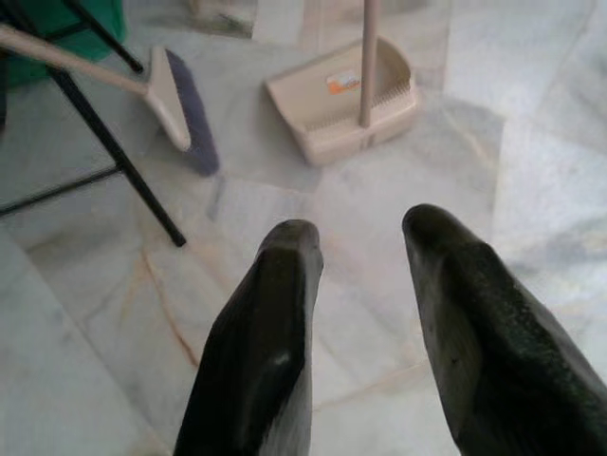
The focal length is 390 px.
farther target (the point at <440, 217>, the point at <276, 151>) = The point at <276, 151>
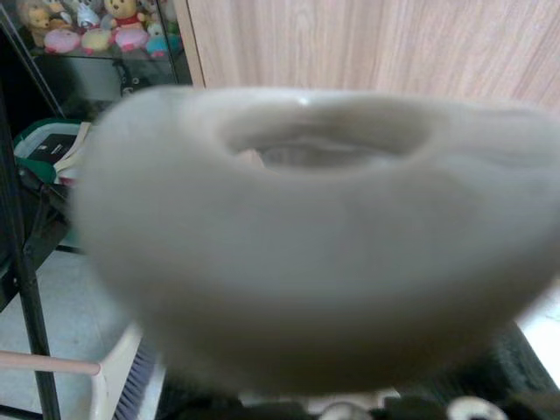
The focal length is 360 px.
farther target (the point at <546, 297>, the point at <13, 171>) = The point at <13, 171>
